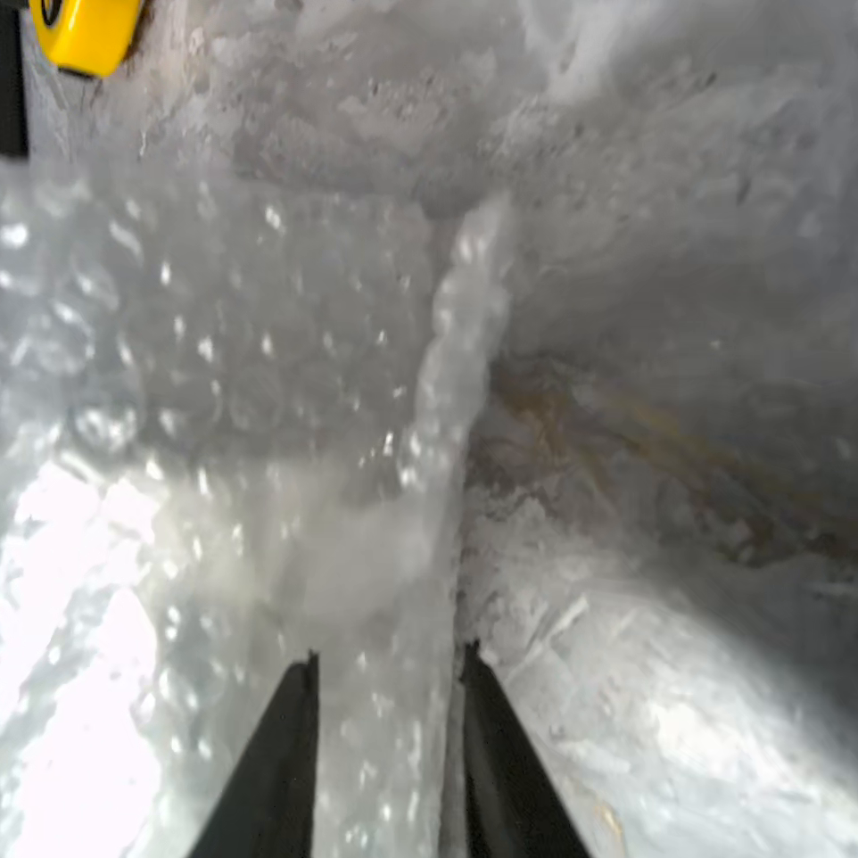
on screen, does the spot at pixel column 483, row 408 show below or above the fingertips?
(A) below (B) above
B
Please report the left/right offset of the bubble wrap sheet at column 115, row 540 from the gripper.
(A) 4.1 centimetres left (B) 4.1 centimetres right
A
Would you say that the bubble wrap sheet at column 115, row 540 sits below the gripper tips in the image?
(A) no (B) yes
A
